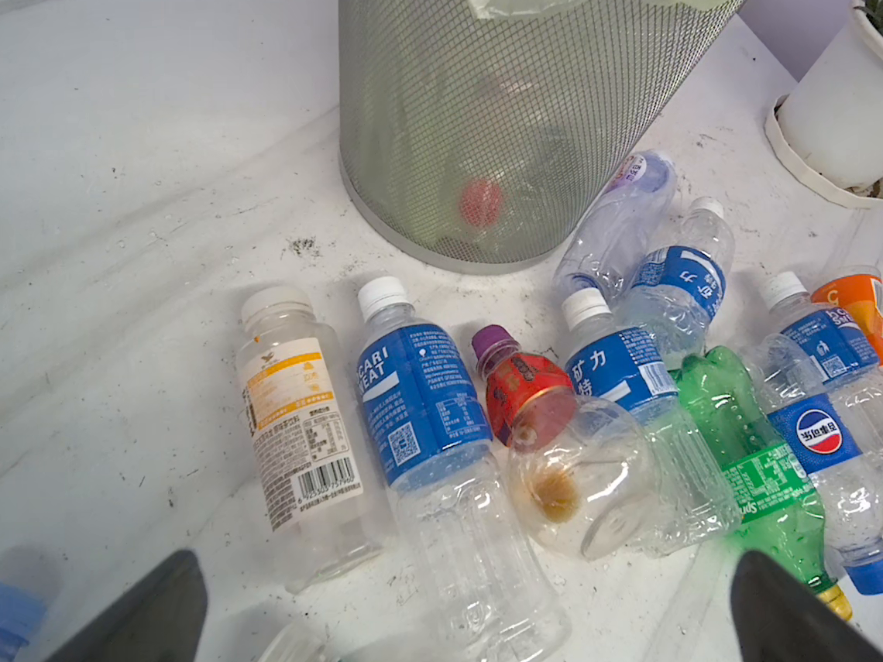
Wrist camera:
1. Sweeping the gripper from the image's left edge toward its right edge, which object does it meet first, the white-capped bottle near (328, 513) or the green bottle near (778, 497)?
The white-capped bottle.
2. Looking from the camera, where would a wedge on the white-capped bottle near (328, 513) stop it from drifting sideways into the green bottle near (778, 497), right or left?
Right.
